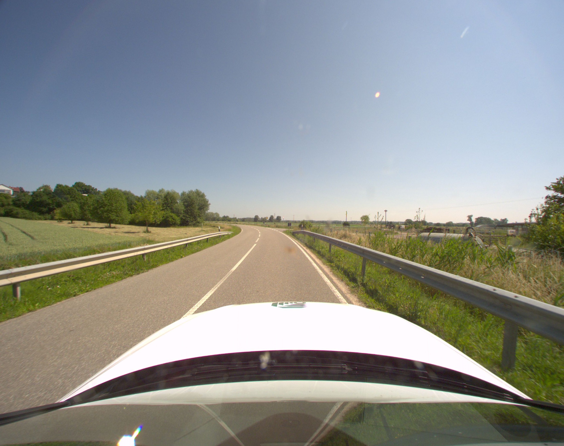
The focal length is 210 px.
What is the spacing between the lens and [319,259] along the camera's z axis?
28.7 feet

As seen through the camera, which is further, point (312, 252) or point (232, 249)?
point (232, 249)

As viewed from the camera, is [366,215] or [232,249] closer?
[232,249]

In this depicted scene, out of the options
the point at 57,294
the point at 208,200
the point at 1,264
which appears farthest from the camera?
the point at 208,200

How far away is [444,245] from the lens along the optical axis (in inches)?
241

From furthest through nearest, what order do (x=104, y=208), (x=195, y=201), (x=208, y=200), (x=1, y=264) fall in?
(x=208, y=200) > (x=195, y=201) > (x=104, y=208) > (x=1, y=264)

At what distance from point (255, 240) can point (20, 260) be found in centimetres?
1305

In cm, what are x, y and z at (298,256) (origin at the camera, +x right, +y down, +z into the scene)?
(55, 151, 936)

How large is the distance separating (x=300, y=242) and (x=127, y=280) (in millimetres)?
10952

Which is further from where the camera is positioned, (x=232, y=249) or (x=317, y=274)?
(x=232, y=249)

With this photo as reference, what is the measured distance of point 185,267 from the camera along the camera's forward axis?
25.7ft

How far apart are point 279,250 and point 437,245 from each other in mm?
7086

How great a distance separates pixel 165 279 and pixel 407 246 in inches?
293

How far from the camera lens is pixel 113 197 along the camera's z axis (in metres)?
52.4

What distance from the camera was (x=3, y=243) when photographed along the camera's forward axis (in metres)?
15.4

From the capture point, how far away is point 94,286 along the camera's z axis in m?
5.50

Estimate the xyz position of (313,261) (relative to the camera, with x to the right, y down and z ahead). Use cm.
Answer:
(104, 149, 805)

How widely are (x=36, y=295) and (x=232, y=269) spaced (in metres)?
4.31

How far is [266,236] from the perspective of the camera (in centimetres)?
2214

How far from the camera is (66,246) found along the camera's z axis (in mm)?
13861

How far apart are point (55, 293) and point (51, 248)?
39.3 ft

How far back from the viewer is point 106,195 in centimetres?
5164

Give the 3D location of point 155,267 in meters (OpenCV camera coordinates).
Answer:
(-4.99, 1.73, 8.08)
